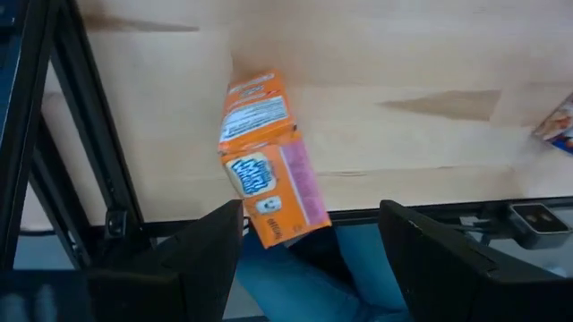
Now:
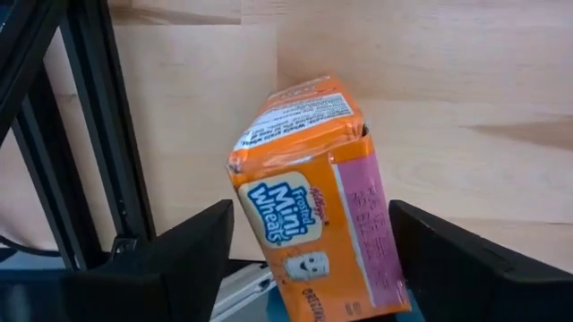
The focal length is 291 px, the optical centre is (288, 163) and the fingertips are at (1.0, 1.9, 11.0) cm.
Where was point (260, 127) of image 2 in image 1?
[233, 125]
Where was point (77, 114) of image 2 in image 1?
[58, 110]
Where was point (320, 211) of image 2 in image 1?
[274, 173]
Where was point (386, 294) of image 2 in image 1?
[316, 218]
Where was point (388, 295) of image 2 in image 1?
[317, 218]
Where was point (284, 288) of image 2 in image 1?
[255, 220]
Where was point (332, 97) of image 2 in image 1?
[276, 101]
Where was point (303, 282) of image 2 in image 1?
[267, 215]
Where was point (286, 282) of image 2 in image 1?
[256, 216]
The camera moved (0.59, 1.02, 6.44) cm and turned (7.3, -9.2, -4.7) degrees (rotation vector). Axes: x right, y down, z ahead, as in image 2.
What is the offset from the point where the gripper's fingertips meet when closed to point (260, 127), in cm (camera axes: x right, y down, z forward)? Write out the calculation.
Same point in image 1: (233, 125)
Lens distortion: small
With the camera's turn undone = (233, 125) rotated by (-7.3, 9.2, 4.7) degrees = (282, 160)
Parallax in y = 160 - 127 = 33 px
Pixels from centre = 160 - 163 = -3 px
Depth = (focal length × move down - pixels from centre × move ahead) / parallax = (291 × 1.02 - (-3) × 6.44) / 33 = (296.82 - (-19.32)) / 33 = 316.14 / 33 = 9.6 cm
Right of the camera = (x - centre x) × depth / focal length = (260 - 288) × 9.6 / 291 = -0.9 cm
Down from the camera = (y - centre y) × depth / focal length = (127 - 163) × 9.6 / 291 = -1.2 cm
Offset = (right, down, depth) - fingertips = (-0.9, -1.2, 9.6) - (1.0, 1.9, 11.0) = (-1.9, -3.1, -1.4) cm
Between the fingers? no
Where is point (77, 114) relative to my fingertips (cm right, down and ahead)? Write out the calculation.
Same point in image 1: (58, 110)
Lens distortion: small
With the camera's turn undone = (58, 110) rotated by (-7.3, 9.2, 4.7) degrees = (132, 136)
Parallax in x = 132 - 77 = 55 px
Pixels from centre = 132 - 288 = -156 px
Depth = (focal length × move right - pixels from centre × move ahead) / parallax = (291 × 0.59 - (-156) × 6.44) / 55 = (171.69 - (-1004.64)) / 55 = 1176.33 / 55 = 21.4 cm
Right of the camera ≈ -15.8 cm
Down from the camera ≈ -3.6 cm
Offset = (right, down, depth) - fingertips = (-15.8, -3.6, 21.4) - (1.0, 1.9, 11.0) = (-16.8, -5.5, 10.4) cm
Between the fingers? no
